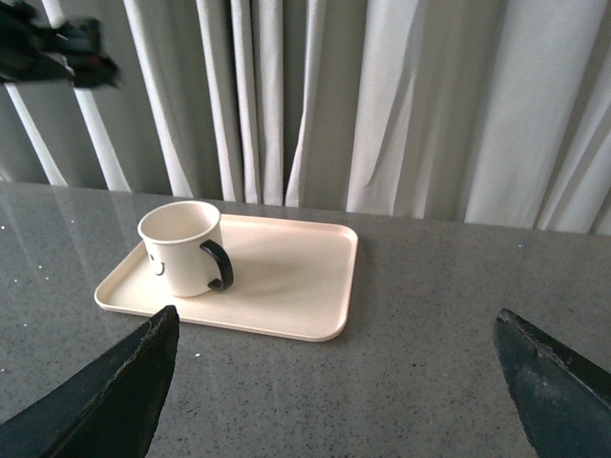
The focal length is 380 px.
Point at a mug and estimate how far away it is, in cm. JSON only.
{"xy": [200, 258], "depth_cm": 43.0}
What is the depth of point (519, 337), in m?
0.088
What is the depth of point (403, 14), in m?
0.425
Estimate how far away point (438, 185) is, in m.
0.585
